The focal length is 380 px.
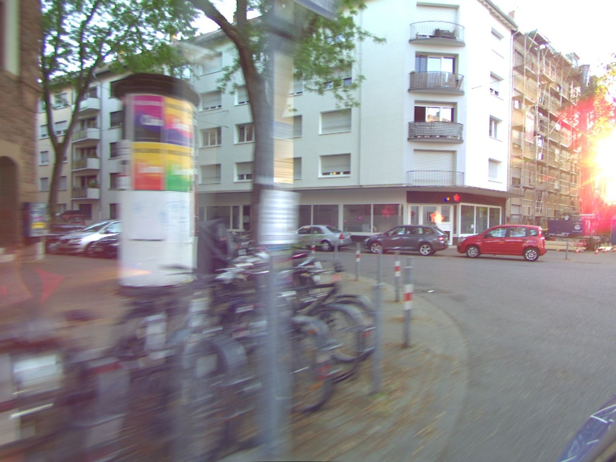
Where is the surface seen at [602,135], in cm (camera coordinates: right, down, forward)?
(2254, -703, 2998)

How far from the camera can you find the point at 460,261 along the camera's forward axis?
15154mm

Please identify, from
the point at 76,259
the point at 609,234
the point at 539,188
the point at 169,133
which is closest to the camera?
the point at 169,133

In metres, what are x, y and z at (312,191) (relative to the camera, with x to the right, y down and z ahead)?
(0.25, -2.51, 25.09)

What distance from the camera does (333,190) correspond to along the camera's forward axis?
24116 mm

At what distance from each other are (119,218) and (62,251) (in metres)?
10.4

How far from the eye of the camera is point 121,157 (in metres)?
7.03

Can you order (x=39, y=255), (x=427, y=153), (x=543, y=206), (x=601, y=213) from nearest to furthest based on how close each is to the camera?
(x=39, y=255), (x=427, y=153), (x=601, y=213), (x=543, y=206)

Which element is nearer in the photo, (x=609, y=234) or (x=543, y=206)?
(x=609, y=234)

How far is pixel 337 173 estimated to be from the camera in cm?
2469

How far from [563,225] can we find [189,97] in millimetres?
26673

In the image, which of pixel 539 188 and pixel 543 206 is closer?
pixel 539 188

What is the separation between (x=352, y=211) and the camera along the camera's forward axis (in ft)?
85.9

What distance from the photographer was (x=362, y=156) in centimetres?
2344

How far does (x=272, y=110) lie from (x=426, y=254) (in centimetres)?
1736

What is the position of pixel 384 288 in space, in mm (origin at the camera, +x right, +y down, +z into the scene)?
(1804, 1304, 9081)

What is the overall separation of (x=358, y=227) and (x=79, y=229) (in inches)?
597

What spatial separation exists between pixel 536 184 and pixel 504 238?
1756 centimetres

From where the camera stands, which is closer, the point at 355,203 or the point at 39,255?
the point at 39,255

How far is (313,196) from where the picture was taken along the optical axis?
2533 cm

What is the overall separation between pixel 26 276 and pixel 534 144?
3356cm

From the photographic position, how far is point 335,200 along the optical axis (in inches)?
970

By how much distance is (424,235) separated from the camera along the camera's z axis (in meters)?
18.6
